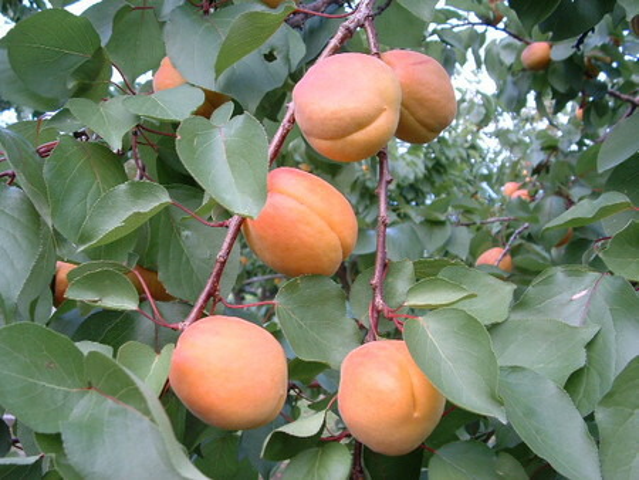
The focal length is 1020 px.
The span of the ripe apricot near (229, 372) from edge to edge is 1.8 inches.
In the real scene, the ripe apricot near (229, 372) and the green leaf near (543, 347) are separated by 5.8 inches, point to point.
